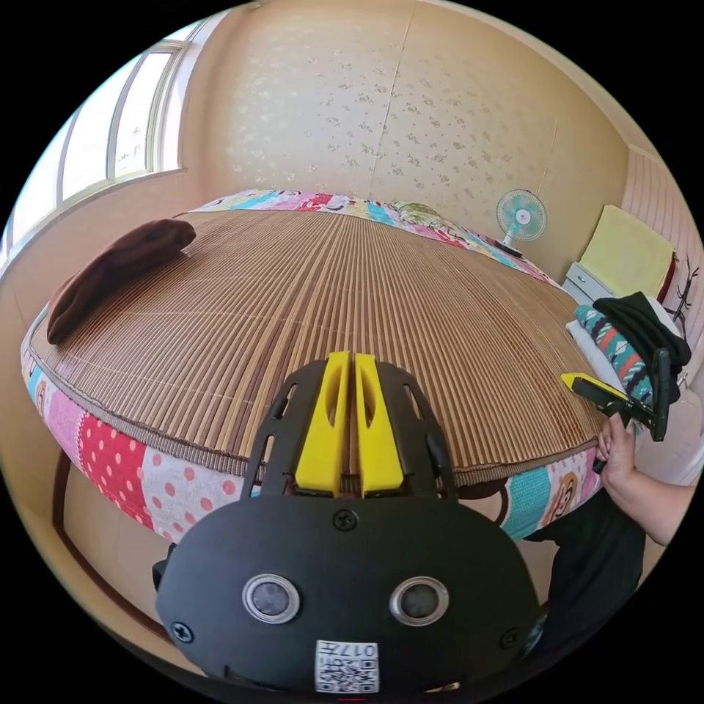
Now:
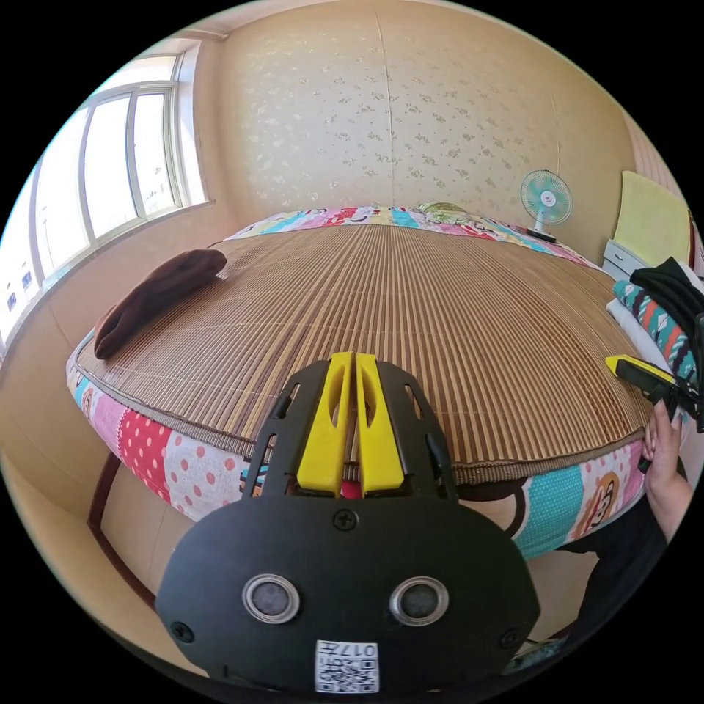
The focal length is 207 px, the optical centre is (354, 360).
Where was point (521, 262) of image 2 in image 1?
[491, 275]
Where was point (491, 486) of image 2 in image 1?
[482, 485]
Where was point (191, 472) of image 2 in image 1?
[179, 498]
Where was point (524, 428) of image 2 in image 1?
[504, 436]
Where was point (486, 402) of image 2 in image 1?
[473, 413]
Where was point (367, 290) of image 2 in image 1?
[354, 289]
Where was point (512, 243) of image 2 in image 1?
[482, 254]
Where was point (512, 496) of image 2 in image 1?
[498, 493]
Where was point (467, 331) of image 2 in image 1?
[451, 342]
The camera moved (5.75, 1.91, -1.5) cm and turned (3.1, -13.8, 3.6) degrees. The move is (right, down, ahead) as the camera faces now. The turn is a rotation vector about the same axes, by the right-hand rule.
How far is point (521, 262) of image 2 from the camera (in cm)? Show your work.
Same point in image 1: (491, 275)
Lens distortion: too large to triangulate
Estimated depth ≈ 56.9 cm
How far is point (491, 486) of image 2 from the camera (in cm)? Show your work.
Same point in image 1: (482, 485)
Lens distortion: too large to triangulate
Estimated depth ≈ 13.9 cm
